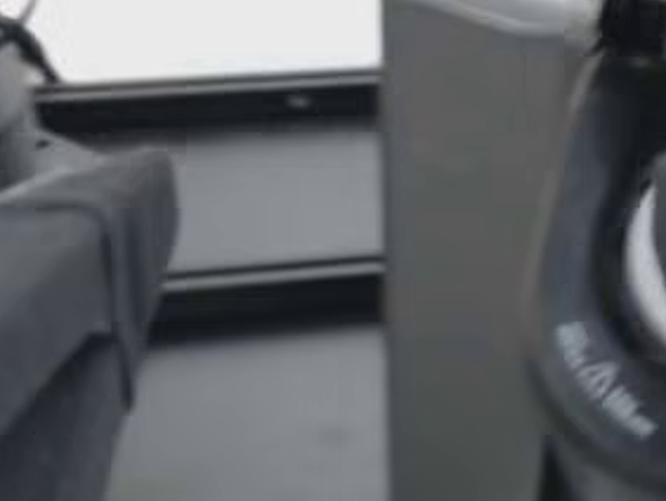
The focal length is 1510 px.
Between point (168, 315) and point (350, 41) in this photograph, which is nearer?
point (168, 315)

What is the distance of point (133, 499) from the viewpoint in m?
0.602

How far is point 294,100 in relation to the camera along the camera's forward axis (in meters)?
0.829

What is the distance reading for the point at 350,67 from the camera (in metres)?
0.849

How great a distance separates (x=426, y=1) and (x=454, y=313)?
0.304 feet

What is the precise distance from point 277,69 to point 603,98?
0.560 meters

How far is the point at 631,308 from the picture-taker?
27.4cm

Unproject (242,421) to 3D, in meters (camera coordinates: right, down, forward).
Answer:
(-0.038, 0.072, 0.641)

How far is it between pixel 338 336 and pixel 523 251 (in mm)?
314

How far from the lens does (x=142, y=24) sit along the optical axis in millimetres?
905

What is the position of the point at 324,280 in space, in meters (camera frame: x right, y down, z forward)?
(-0.004, 0.014, 0.701)

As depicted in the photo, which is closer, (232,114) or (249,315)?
(249,315)

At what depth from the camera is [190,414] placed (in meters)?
0.644

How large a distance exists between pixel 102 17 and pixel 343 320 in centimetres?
30.6

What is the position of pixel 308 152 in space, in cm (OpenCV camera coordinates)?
(-1.3, -5.2, 80.0)

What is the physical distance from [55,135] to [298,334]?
15.9 cm

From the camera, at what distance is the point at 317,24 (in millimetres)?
920

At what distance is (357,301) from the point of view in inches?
27.98

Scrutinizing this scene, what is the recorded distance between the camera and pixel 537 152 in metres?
0.363

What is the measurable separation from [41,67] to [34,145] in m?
0.156
